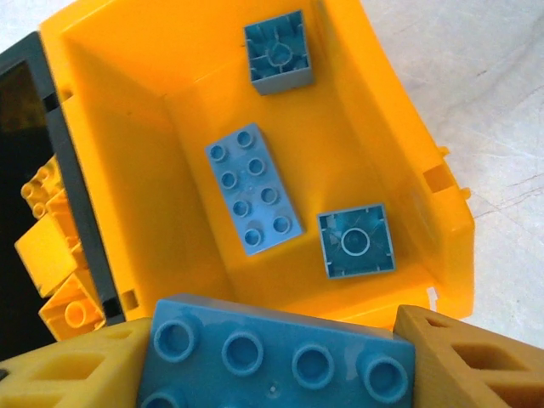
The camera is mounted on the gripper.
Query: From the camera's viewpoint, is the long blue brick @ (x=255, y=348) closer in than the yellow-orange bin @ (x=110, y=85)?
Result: Yep
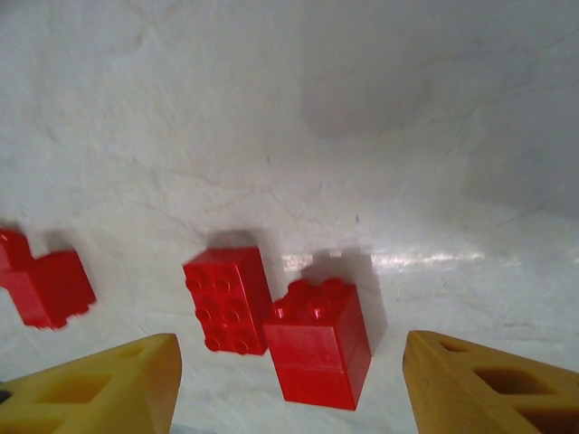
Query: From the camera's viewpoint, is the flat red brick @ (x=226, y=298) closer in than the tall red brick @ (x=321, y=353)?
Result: Nope
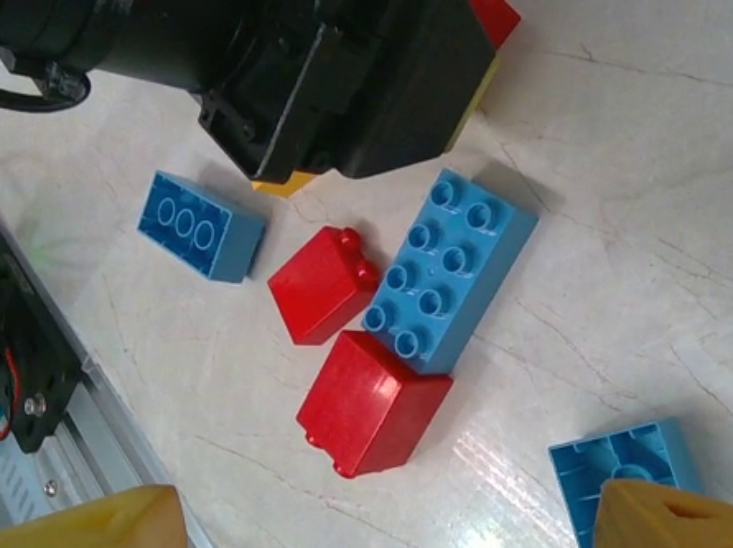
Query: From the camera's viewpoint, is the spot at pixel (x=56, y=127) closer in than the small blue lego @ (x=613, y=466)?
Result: Nope
